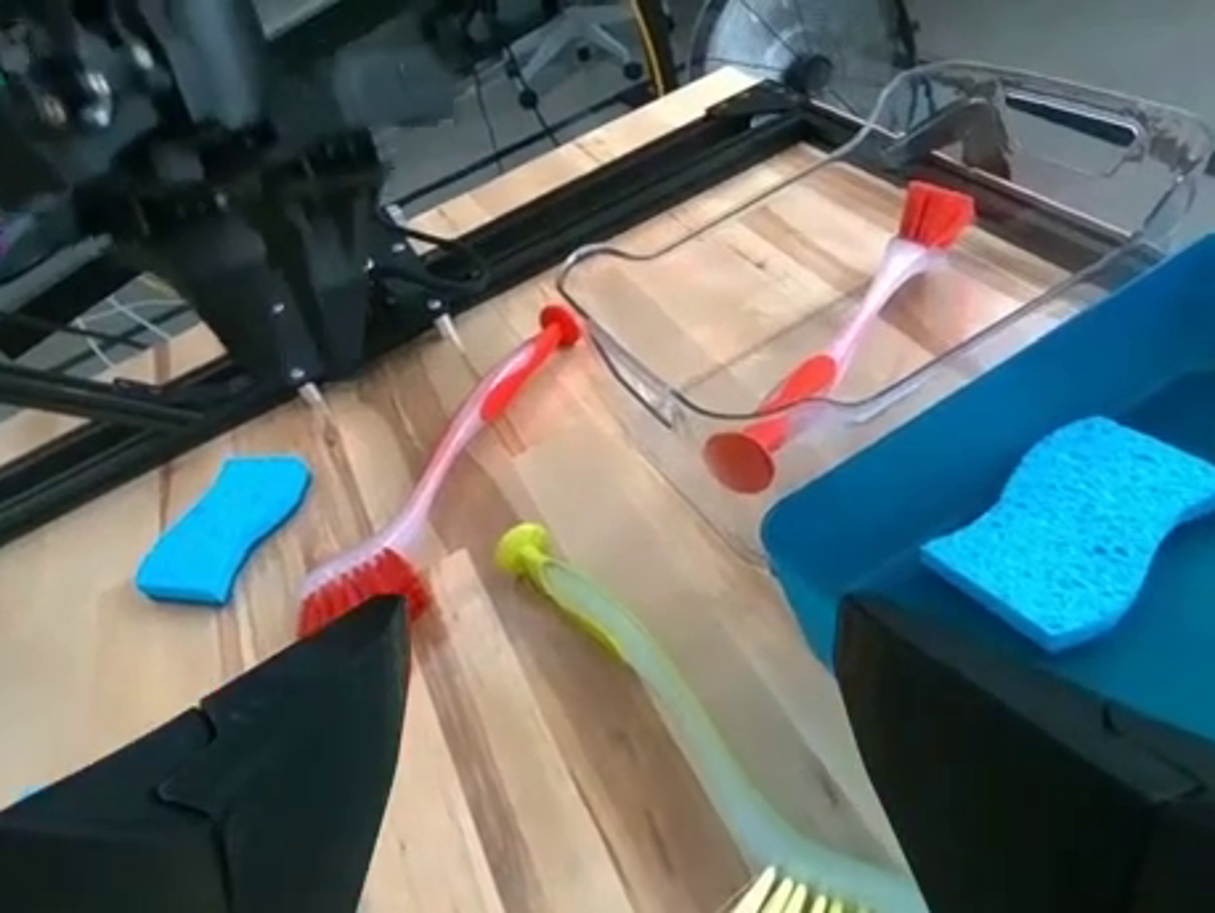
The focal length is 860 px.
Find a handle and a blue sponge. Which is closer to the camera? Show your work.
Handle: at (558, 322), depth ≈ 55.7 cm
Blue sponge: at (1049, 558), depth ≈ 33.2 cm
Comparison: 33.2 < 55.7
Closer to the camera: blue sponge
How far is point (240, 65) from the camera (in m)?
0.28
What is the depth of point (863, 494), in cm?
34.8
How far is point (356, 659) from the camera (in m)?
0.09
